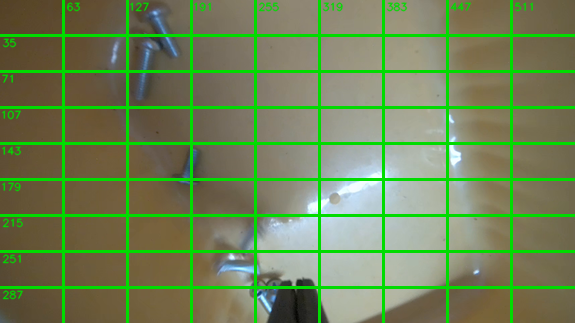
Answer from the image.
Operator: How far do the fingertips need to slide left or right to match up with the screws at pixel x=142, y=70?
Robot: left 6.1 cm
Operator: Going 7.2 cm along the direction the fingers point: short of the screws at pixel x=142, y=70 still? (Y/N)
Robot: N
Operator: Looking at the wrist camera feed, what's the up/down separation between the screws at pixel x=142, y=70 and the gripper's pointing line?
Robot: up 7.8 cm
